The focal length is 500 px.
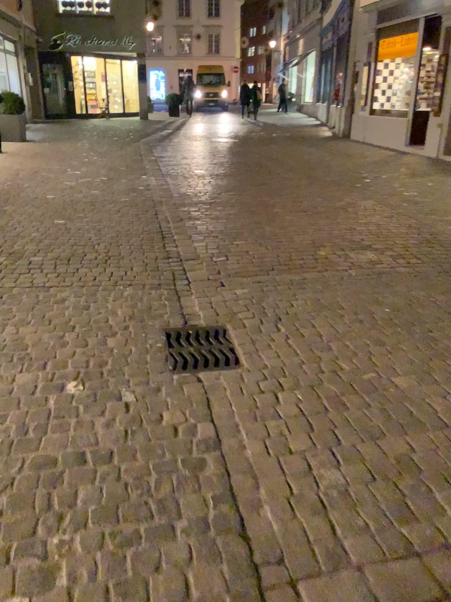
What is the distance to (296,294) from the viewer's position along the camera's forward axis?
3.40 metres

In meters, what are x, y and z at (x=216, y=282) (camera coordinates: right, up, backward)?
(-0.06, 0.09, -3.61)

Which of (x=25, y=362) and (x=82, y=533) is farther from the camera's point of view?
(x=25, y=362)

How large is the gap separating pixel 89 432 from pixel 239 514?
0.70 meters

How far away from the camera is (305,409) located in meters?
2.17

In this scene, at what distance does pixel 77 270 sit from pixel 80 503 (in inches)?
92.2

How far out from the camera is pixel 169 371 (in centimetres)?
246

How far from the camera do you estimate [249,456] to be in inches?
74.6

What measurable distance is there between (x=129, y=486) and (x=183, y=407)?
0.51 metres

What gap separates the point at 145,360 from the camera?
8.35 ft

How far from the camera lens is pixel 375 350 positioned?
2652 millimetres

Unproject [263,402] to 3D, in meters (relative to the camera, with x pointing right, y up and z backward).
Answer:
(0.17, -0.48, -2.22)

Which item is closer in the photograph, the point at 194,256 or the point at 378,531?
the point at 378,531

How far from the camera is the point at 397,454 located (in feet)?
6.20

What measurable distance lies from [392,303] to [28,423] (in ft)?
7.52

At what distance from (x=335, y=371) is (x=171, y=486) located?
1071 millimetres

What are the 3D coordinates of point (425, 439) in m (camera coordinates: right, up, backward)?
(0.79, -0.57, -1.96)

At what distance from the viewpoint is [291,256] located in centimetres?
414

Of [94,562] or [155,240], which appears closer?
[94,562]

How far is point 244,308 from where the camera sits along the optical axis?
3197 millimetres

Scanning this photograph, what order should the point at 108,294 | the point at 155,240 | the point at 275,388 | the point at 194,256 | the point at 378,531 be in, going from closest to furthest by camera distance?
1. the point at 378,531
2. the point at 275,388
3. the point at 108,294
4. the point at 194,256
5. the point at 155,240

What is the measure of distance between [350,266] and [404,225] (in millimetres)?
1389

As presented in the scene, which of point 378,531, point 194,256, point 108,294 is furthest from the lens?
point 194,256
